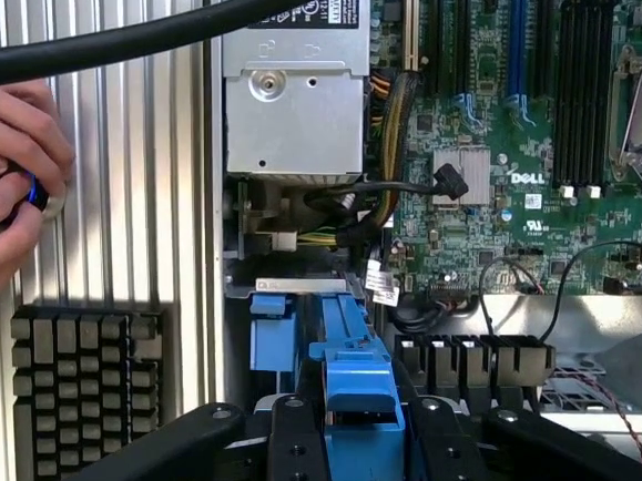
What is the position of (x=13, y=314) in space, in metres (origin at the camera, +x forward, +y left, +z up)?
(0.380, 0.272, -0.065)

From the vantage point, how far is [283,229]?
280 mm

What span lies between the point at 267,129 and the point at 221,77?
0.100 feet

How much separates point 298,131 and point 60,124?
27.2cm

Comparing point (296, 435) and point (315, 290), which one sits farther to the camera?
point (315, 290)

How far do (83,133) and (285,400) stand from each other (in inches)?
13.74

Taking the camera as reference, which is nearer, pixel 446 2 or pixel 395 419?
pixel 395 419

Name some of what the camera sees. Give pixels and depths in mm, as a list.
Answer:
- disk (348, 351): 133 mm

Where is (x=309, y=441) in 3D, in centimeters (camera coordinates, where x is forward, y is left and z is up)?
(8.9, 0.2, -4.2)

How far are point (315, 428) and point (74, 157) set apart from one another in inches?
13.81

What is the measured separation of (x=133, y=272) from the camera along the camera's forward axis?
37.7 cm

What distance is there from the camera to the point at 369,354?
133 mm

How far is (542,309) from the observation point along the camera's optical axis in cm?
36.1

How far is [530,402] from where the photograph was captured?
27.8cm

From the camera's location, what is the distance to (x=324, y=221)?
0.325 metres

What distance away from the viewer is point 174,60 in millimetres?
362

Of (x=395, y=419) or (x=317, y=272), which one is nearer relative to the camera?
(x=395, y=419)

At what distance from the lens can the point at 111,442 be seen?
13.72 inches
